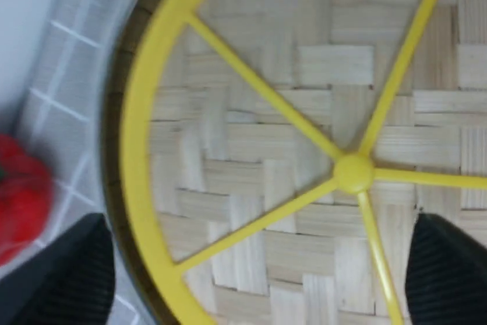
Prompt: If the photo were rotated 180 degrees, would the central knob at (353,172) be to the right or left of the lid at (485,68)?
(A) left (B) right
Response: B

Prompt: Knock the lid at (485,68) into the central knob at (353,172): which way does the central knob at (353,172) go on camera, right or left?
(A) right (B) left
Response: B

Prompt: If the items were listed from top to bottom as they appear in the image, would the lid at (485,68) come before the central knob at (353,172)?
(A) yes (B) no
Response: A

